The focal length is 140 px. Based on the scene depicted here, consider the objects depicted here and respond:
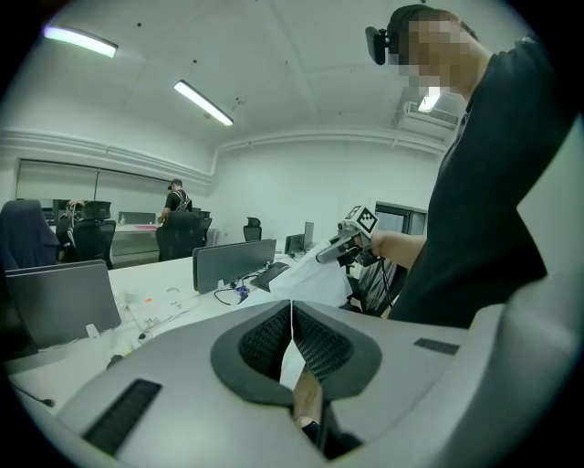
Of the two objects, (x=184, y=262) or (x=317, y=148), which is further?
(x=317, y=148)

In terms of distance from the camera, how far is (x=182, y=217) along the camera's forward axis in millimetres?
1157

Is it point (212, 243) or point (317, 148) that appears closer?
point (317, 148)

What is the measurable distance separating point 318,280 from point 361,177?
254.4 centimetres

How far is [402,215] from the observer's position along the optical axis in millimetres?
2238

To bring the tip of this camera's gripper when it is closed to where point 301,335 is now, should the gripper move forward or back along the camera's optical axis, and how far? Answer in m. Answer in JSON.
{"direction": "back", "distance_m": 0.019}

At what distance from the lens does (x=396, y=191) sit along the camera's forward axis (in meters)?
2.085

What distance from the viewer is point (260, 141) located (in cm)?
271.5

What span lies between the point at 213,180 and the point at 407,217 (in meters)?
4.809

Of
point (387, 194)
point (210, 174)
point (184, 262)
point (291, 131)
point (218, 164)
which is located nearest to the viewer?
point (184, 262)

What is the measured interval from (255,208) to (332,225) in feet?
5.723

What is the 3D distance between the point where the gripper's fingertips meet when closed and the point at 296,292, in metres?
0.250

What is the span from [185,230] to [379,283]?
1.827 metres

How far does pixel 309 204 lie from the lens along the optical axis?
2629mm

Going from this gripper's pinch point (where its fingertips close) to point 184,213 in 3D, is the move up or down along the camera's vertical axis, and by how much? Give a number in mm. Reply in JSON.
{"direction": "up", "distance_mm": 262}

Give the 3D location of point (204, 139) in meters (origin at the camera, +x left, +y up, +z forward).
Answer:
(2.236, 2.434, 2.789)

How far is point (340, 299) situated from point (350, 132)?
2691 mm

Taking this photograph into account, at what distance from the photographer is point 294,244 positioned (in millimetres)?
1819

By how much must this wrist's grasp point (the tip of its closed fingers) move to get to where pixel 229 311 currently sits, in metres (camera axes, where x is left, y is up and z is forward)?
(0.300, -0.310, 0.456)

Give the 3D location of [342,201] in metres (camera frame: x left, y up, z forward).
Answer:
(-0.936, 0.597, 2.420)

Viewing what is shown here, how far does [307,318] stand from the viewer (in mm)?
86

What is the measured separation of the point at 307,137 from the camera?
92.02 inches

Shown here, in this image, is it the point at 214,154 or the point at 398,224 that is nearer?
the point at 398,224

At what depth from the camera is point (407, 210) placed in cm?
214.7

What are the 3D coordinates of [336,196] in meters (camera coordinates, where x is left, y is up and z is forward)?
(-0.826, 0.705, 2.450)

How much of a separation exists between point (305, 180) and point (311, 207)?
554 mm

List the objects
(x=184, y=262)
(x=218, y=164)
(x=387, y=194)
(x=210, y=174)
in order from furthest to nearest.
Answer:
(x=218, y=164)
(x=210, y=174)
(x=387, y=194)
(x=184, y=262)
